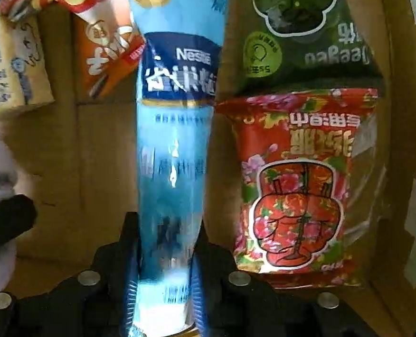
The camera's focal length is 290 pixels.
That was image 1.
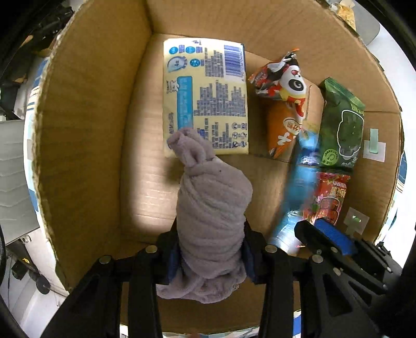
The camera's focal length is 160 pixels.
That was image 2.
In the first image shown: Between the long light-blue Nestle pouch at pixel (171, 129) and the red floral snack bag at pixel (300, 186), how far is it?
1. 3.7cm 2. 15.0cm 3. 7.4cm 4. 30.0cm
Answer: 3.
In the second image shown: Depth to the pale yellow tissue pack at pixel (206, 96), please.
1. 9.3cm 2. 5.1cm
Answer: 1.
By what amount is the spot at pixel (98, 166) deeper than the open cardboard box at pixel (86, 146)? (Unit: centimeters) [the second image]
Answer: 2.1cm
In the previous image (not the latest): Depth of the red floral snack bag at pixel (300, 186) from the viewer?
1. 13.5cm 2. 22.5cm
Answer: 1.
